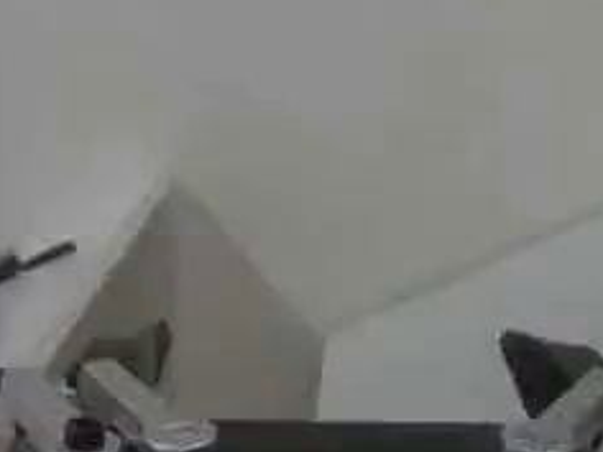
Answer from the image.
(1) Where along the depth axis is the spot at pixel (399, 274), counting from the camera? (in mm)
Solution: 736 millimeters
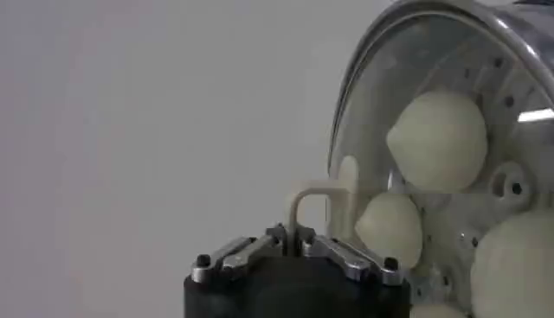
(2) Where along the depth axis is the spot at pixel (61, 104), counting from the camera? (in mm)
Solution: 494 millimeters
